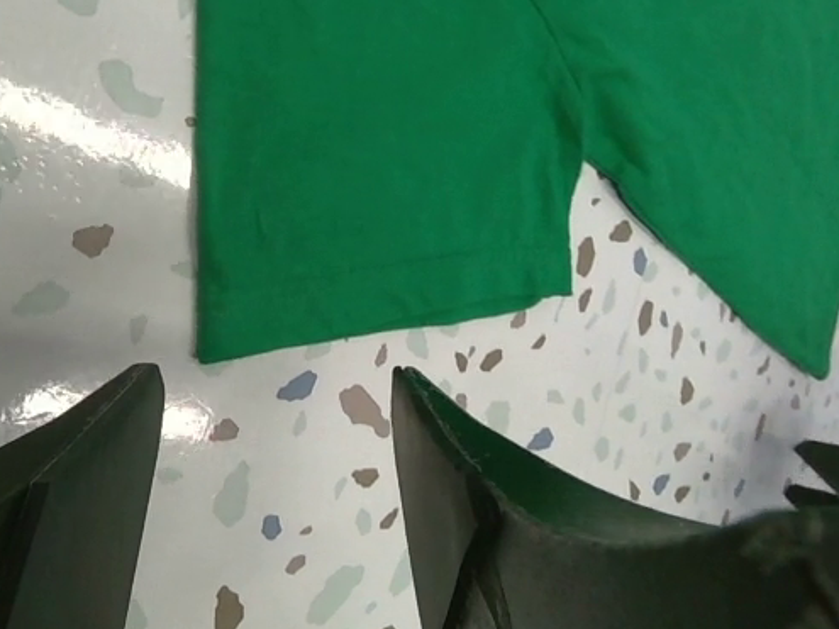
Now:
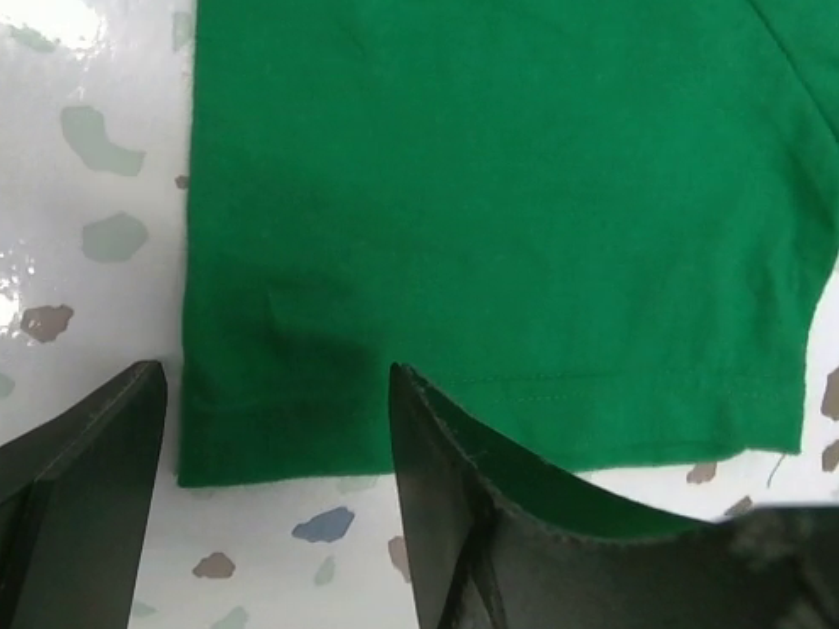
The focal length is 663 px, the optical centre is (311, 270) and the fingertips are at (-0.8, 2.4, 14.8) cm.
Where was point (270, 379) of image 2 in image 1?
[260, 272]
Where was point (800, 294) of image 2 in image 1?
[565, 191]
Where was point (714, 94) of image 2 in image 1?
[513, 58]
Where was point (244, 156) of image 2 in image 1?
[235, 100]
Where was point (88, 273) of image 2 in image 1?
[124, 197]
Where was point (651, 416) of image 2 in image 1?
[491, 280]
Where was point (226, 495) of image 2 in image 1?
[229, 370]
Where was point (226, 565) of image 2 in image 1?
[232, 428]
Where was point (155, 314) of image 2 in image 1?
[175, 228]
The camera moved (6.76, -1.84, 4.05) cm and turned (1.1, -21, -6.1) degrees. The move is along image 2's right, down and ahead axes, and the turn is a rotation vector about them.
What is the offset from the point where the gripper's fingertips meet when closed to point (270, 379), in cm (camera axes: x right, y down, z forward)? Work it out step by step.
Match in image 1: (260, 272)
Lens distortion: small
Without the rotation = (260, 272) rotated by (-1.1, 21, 6.1) degrees = (508, 293)
Shift in x = 508 - 270 = 238 px
Pixels from centre = 508 - 311 = 197 px
Depth = (focal length * move right - pixels from centre * move ahead) / shift = (663 * 6.76 - 197 * 4.05) / 238 = (4481.88 - 797.85) / 238 = 3684.03 / 238 = 15.5 cm
Right of the camera = (x - centre x) * depth / focal length = (270 - 311) * 15.5 / 663 = -1.0 cm
Down from the camera = (y - centre y) * depth / focal length = (379 - 270) * 15.5 / 663 = 2.5 cm
Offset = (right, down, depth) - fingertips = (-1.0, 2.5, 15.5) - (-0.8, 2.4, 14.8) = (-0.2, 0.1, 0.7) cm
Between the fingers? yes
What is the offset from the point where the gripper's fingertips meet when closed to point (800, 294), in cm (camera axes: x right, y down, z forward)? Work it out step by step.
Match in image 1: (565, 191)
Lens distortion: small
Without the rotation = (565, 191) rotated by (-1.1, 21, 6.1) degrees = (915, 235)
Shift in x = 915 - 800 = 115 px
Pixels from centre = 915 - 311 = 604 px
Depth = (focal length * move right - pixels from centre * move ahead) / shift = (663 * 6.76 - 604 * 4.05) / 115 = (4481.88 - 2446.2) / 115 = 2035.68 / 115 = 17.7 cm
Right of the camera: about 13.3 cm
Down from the camera: about 0.7 cm
Offset = (right, down, depth) - fingertips = (13.3, 0.7, 17.7) - (-0.8, 2.4, 14.8) = (14.1, -1.7, 2.9) cm
Between the fingers? no
